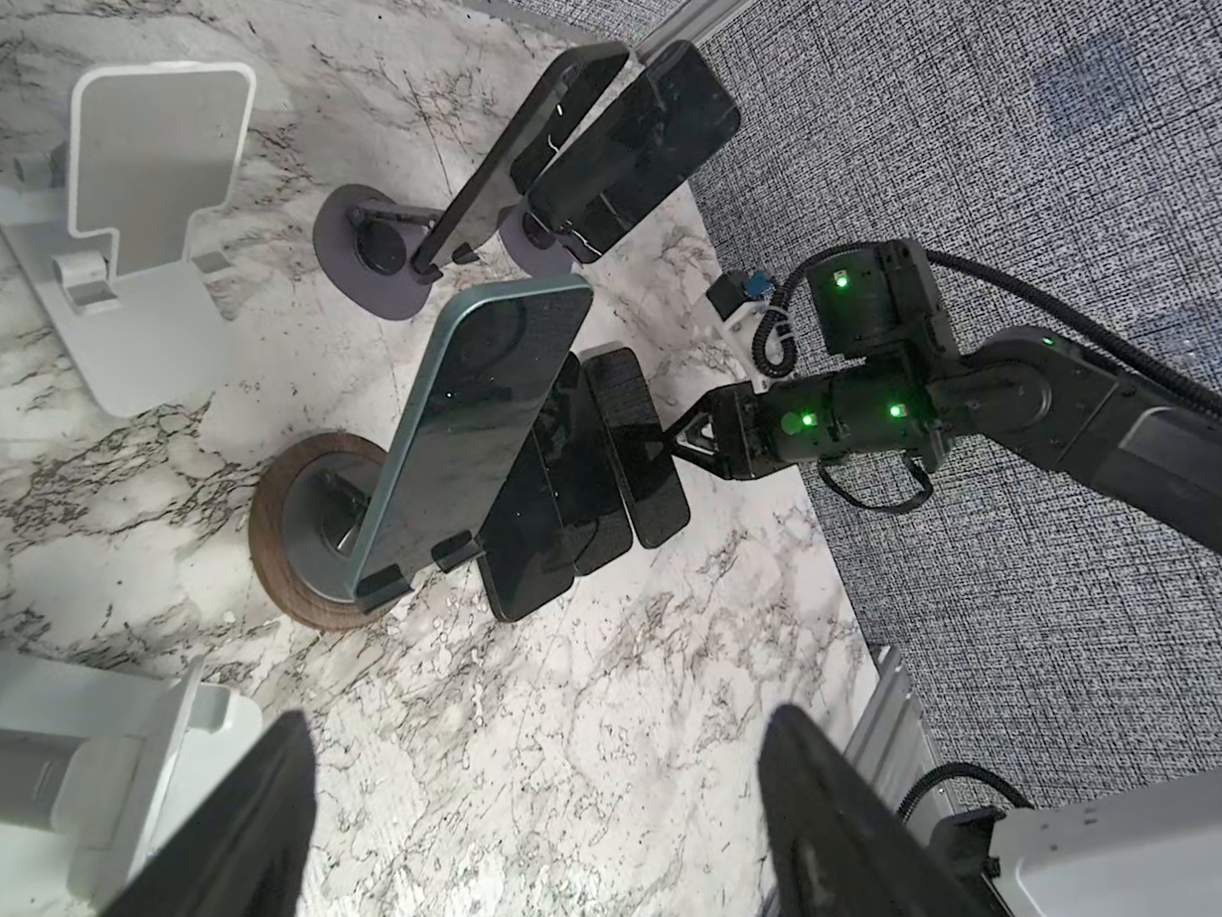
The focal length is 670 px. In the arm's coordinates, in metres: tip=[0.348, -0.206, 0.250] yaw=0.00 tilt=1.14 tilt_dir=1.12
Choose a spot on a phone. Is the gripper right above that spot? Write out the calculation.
Phone: at (505, 332)
Where the gripper would land: (89, 758)
Error right in the image ≈ 0.053 m
Error up in the image ≈ 0.116 m
Image right, in the arm's axes = (cos(yaw), sin(yaw)) = (cos(0.00), sin(0.00)) = (1.000, 0.000)
Image up, in the arm's axes = (-sin(yaw), cos(yaw)) = (0.000, 1.000)
Move = error right × image right + error up × image up = 0.053 × (1.000, 0.000) + 0.116 × (0.000, 1.000) = (0.053, 0.116) m
Goal = tip + move = (0.348, -0.206) + (0.053, 0.116) = (0.401, -0.090) m
Distance to move = √(0.053² + 0.116²) = 0.128 m
Lined up (within 0.02 m)? 0.128 ≥ 0.02, so no
